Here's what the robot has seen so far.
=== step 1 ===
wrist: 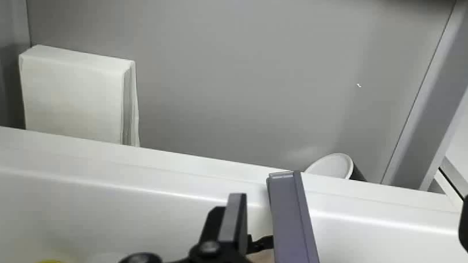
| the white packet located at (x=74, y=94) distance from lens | 47.1 centimeters |
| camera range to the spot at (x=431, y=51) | 48.3 centimeters |
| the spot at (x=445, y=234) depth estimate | 36.2 centimeters |
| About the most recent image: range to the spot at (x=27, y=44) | 49.1 centimeters |
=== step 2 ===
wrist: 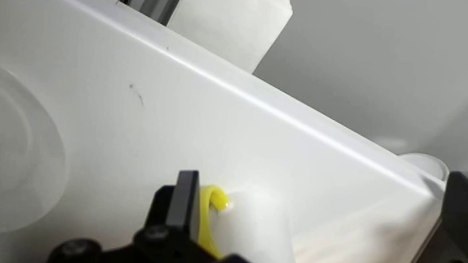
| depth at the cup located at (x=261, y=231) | 36.9 centimeters |
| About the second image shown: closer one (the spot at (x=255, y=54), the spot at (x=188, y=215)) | the spot at (x=188, y=215) |
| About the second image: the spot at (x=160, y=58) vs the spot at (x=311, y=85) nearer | the spot at (x=160, y=58) |
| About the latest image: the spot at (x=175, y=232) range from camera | 11.7 centimeters |
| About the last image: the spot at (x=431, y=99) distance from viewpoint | 58.4 centimeters |
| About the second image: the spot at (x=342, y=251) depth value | 44.9 centimeters |
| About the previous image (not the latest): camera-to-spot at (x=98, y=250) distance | 37.8 centimeters |
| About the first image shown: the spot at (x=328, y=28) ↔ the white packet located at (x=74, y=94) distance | 30.6 centimeters |
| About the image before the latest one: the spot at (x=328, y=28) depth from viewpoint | 47.5 centimeters |
